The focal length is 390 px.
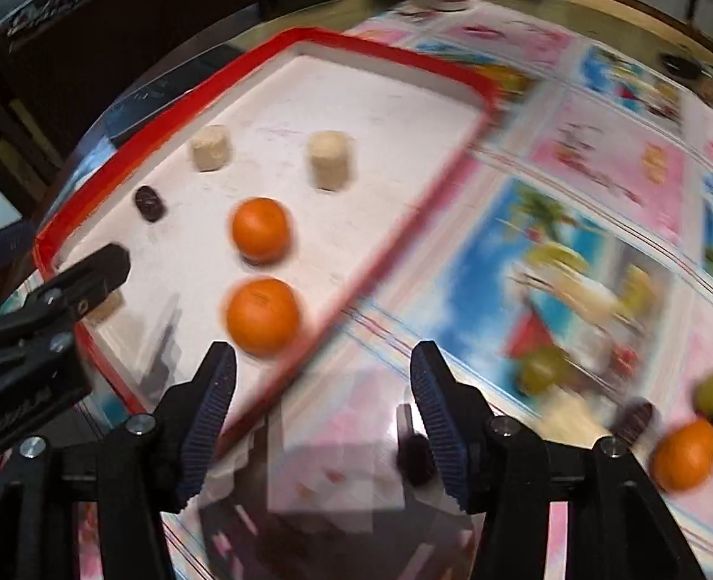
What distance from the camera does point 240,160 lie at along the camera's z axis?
24.8 cm

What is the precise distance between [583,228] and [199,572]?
0.900ft

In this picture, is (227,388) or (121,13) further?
(121,13)

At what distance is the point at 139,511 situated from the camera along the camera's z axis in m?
0.05

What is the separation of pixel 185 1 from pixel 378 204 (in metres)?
1.22

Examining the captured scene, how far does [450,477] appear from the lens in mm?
81

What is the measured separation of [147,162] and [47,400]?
0.734ft

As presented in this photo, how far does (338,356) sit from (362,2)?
0.45 m

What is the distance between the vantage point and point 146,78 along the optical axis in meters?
0.43

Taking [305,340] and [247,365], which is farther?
[247,365]

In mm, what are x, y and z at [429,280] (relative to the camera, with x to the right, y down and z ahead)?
(38, -4, 198)

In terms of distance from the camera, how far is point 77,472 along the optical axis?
0.198ft

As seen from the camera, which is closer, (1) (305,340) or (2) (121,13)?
(1) (305,340)

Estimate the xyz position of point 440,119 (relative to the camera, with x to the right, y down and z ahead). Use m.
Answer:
(0.062, -0.120, 0.253)

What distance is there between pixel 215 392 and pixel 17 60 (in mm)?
1231

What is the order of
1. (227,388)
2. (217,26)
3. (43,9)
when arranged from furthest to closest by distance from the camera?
(43,9) > (217,26) > (227,388)

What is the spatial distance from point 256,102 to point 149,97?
0.13m

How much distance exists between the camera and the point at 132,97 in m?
0.32

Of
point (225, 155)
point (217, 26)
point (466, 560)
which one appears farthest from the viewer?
point (217, 26)

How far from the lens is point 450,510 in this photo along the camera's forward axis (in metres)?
0.14

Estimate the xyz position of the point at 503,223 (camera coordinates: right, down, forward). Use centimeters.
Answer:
(8.6, -3.7, 21.1)

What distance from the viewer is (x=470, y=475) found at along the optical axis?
7.3cm

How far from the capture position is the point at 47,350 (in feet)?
0.26
